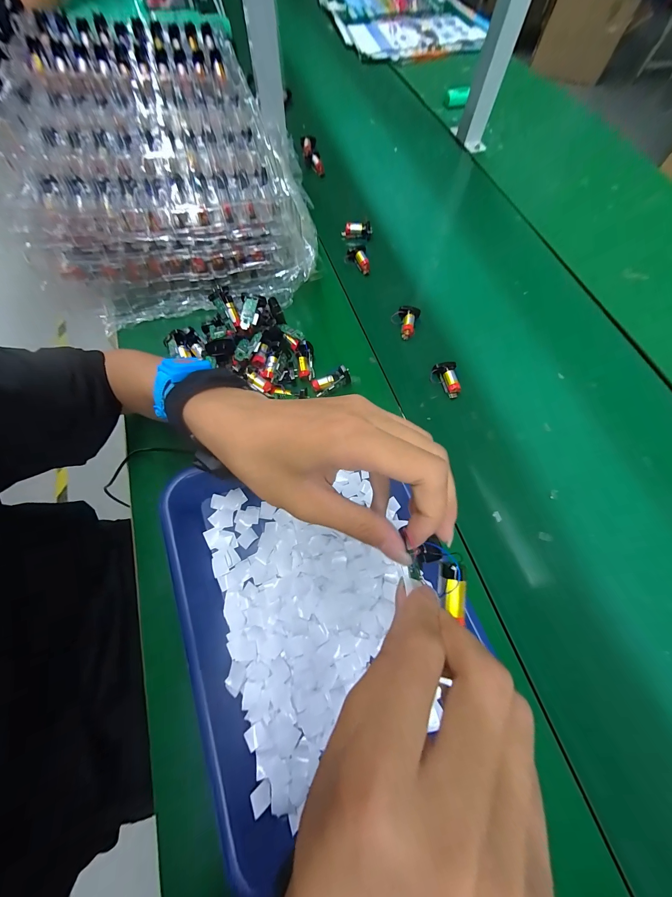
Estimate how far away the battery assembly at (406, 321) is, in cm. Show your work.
Edges: (406, 305), (406, 340)
Physical size ≈ 5.4 cm
Size in the image = 340 - 305 = 35 px
Focal length ≈ 300 px
Depth = focal length * physical size / size in the image = 300 * 5.4 / 35 = 46.3 cm
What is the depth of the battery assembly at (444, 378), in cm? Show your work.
Edges: (451, 361), (451, 399)
Physical size ≈ 5.3 cm
Size in the image = 399 - 361 = 38 px
Depth = focal length * physical size / size in the image = 300 * 5.3 / 38 = 41.8 cm
